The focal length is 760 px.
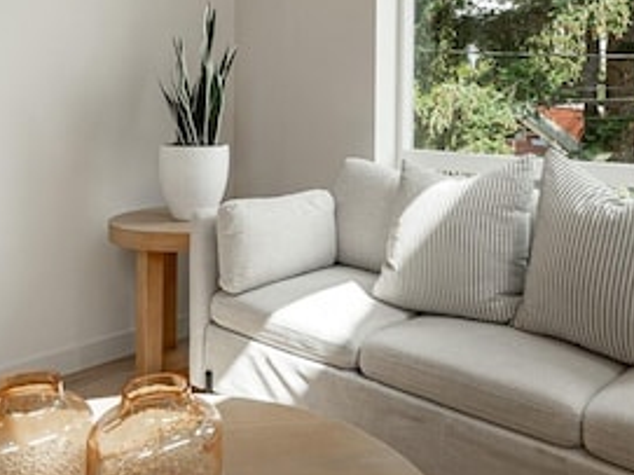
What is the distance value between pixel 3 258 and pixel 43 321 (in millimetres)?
288

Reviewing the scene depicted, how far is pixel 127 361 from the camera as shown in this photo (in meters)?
3.18

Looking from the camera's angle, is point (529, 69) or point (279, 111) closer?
point (529, 69)

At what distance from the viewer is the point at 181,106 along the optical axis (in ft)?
9.31

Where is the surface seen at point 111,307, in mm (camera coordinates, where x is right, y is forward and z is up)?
(-795, 3156, -258)

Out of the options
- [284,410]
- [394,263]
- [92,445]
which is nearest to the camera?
[92,445]

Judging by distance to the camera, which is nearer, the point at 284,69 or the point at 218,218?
the point at 218,218

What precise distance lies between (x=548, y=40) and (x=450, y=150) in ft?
1.88

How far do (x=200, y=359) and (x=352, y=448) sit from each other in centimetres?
122

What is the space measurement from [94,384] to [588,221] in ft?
6.23

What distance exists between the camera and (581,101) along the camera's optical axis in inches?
96.4

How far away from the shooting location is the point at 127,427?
989mm

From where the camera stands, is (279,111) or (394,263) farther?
(279,111)

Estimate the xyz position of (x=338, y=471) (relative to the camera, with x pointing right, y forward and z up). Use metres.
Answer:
(0.04, 1.29, -0.37)

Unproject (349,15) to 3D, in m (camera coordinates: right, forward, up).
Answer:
(0.13, 2.92, 0.89)

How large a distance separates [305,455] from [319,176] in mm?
1893

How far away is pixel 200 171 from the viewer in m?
2.79

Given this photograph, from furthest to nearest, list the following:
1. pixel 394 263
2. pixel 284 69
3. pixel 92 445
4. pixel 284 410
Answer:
pixel 284 69, pixel 394 263, pixel 284 410, pixel 92 445

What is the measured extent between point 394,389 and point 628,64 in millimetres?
1290

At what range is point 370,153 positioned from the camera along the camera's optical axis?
292cm

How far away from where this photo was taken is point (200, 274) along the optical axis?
2478 millimetres

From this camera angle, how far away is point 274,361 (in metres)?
2.27

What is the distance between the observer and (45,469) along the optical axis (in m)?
1.03
